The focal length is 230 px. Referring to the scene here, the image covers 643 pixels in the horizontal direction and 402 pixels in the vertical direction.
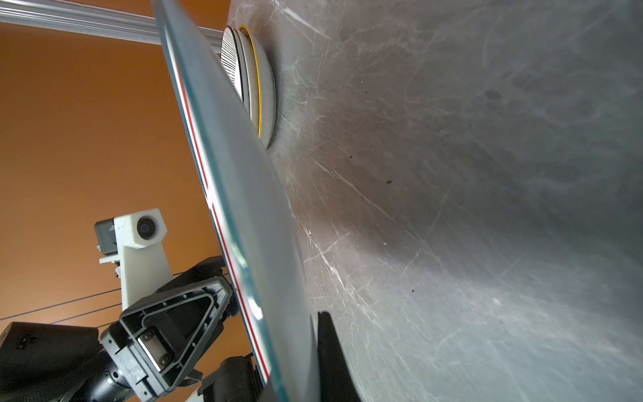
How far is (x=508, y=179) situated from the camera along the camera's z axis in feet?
0.343

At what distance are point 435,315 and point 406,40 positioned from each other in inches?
6.56

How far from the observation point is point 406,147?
0.499ft

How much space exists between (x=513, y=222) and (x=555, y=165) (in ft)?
0.090

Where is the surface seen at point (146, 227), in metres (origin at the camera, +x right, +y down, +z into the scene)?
(-0.160, 0.028, 0.214)

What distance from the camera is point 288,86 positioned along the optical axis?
310mm

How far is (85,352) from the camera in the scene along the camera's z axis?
19.9cm

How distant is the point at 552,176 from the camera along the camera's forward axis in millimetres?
92

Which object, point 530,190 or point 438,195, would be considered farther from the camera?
point 438,195

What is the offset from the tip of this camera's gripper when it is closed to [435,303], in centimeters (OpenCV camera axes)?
(7.8, 1.4, 5.1)

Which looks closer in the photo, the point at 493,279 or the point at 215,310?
the point at 493,279

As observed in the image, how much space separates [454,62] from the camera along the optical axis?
119 mm

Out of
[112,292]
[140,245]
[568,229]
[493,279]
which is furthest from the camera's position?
[112,292]

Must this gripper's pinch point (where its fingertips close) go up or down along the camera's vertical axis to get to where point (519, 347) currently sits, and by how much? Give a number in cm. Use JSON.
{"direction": "down", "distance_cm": 1.8}

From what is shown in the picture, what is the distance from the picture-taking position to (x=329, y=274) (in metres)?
0.268

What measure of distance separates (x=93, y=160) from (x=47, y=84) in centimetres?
17.8

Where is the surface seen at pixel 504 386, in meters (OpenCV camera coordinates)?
(0.098, 0.092, 0.116)

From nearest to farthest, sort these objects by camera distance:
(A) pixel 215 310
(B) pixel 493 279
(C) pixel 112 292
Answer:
(B) pixel 493 279 → (A) pixel 215 310 → (C) pixel 112 292

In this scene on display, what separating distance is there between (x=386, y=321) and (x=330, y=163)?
0.477 feet

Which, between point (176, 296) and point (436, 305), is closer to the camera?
point (436, 305)

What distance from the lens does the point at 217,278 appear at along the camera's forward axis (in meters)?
0.170

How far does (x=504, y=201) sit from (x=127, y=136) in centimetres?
76.2

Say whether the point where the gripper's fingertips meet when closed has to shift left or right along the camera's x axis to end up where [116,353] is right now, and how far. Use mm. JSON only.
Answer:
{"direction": "left", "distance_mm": 148}

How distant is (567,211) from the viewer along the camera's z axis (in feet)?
0.293

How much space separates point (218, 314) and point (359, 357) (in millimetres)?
152

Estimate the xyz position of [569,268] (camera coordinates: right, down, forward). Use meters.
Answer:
(0.103, 0.027, 0.091)

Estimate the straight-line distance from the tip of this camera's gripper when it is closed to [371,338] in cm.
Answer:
14.6
